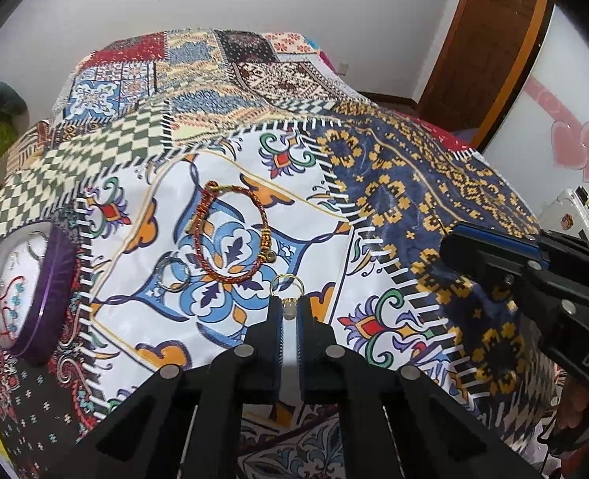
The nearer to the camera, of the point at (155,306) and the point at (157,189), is the point at (155,306).
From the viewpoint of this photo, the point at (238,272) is 0.147 metres away.
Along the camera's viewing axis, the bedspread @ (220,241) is 0.151 metres out.
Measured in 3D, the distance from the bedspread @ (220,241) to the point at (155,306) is 0.059 metres.
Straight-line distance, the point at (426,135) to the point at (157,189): 0.257 metres.
